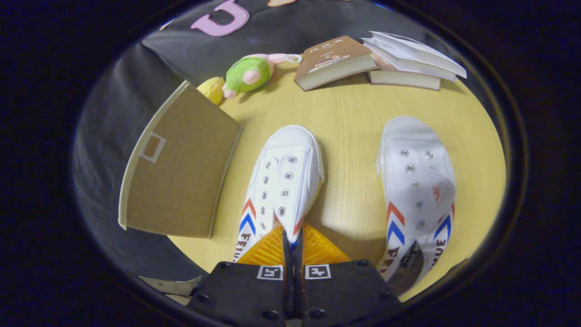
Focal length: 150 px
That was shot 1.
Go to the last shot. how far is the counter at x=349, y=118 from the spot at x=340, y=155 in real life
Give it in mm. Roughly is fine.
74 millimeters
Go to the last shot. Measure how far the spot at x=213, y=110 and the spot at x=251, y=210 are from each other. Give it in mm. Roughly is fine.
219 millimeters
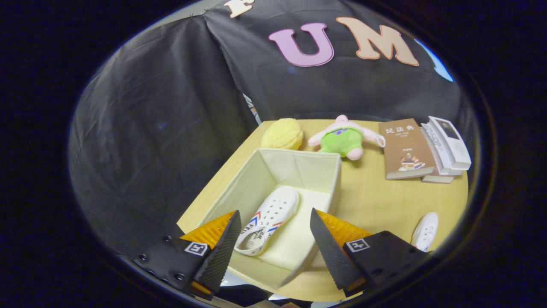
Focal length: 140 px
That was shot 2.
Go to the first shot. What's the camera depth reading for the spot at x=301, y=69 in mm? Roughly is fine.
258 millimeters
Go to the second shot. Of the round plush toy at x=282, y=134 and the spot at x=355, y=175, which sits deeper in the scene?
the round plush toy at x=282, y=134
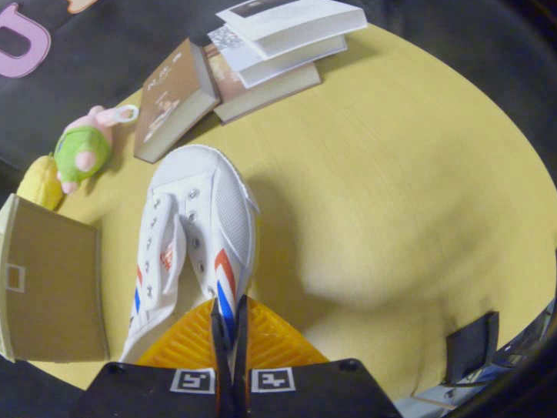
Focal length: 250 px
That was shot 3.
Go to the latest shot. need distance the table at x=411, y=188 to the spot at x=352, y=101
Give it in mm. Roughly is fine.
147 millimeters
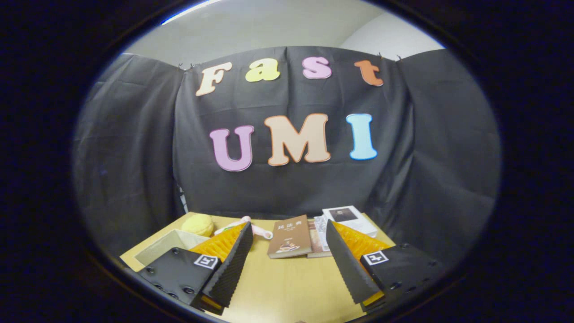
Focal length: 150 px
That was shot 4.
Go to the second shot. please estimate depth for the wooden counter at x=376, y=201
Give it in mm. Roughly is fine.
286 millimeters
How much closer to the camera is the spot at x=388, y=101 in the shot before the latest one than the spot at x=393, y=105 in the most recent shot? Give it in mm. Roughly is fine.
419 millimeters
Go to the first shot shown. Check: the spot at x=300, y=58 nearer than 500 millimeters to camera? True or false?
true
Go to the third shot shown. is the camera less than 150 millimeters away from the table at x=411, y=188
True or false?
false
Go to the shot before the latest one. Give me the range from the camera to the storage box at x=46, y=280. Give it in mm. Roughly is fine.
218 millimeters
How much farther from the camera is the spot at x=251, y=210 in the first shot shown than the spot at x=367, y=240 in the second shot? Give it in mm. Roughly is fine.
89 millimeters
